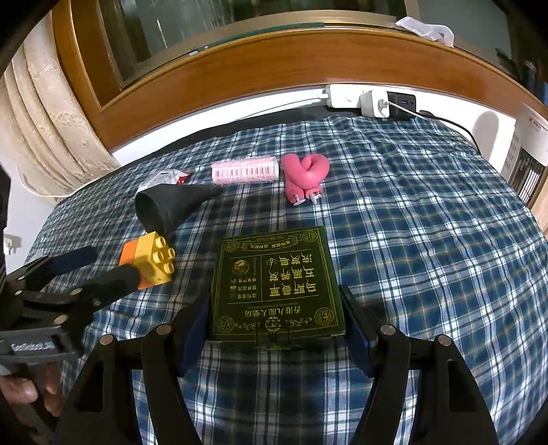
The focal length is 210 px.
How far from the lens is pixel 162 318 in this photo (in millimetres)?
135

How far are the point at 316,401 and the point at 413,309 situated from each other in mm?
79

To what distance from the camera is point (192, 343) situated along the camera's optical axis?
7.4cm

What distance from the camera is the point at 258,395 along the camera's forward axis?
92 mm

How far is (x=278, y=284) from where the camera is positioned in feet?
0.335

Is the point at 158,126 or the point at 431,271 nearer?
the point at 431,271

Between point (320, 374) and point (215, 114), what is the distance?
0.417 metres

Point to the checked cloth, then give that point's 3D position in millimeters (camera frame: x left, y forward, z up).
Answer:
(428, 246), at (-115, 127, -11)

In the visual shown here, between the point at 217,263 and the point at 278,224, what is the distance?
0.238 ft

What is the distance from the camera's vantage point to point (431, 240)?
13.0 cm

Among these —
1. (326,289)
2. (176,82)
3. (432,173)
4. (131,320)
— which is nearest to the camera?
(326,289)

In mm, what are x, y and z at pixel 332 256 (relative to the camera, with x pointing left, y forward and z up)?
(-40, 143, -17)

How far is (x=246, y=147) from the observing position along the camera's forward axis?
0.285 meters

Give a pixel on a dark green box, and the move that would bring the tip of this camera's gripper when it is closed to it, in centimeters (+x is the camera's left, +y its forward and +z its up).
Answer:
[277,284], offset (0.0, -2.7, 1.1)

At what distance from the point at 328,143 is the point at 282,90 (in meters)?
0.167

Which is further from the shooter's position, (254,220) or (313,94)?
(313,94)

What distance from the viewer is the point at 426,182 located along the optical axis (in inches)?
6.73

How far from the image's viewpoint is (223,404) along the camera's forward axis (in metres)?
0.090

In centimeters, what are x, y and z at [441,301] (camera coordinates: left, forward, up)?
(-10.8, 9.9, -4.5)
